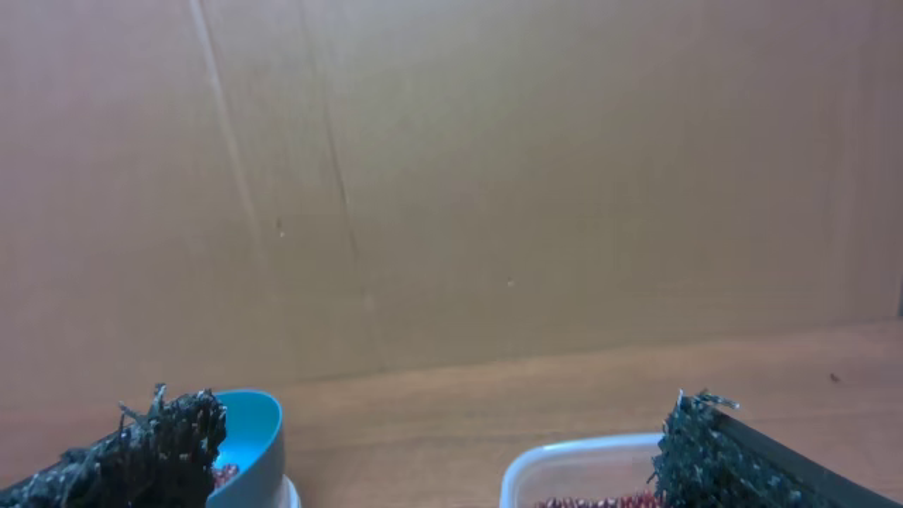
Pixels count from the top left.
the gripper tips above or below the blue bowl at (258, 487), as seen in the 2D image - Above.
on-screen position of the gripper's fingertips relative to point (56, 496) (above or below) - Above.
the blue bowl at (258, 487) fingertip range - 0.32 metres.
